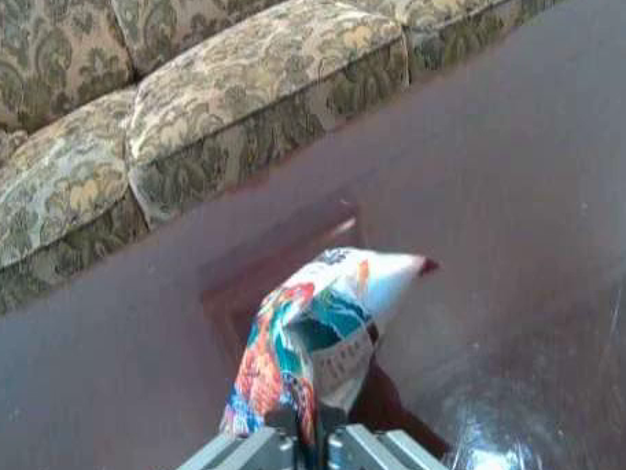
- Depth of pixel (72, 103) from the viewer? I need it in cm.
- 119.9 cm
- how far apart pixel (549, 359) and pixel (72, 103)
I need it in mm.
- 1292 mm
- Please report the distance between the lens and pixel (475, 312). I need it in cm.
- 25.8 cm
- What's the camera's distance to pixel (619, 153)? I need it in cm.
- 31.9 cm
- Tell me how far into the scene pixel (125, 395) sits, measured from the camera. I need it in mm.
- 300 mm
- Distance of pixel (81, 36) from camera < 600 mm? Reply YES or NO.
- NO
